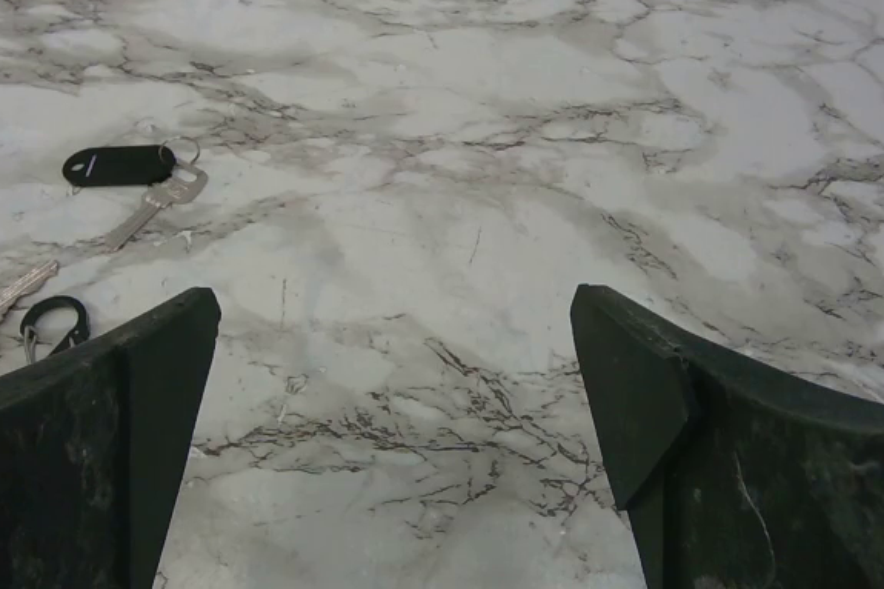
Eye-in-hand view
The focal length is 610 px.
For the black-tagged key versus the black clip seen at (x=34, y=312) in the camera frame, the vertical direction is up.
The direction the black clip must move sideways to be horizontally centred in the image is right.
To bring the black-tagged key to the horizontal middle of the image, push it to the right.
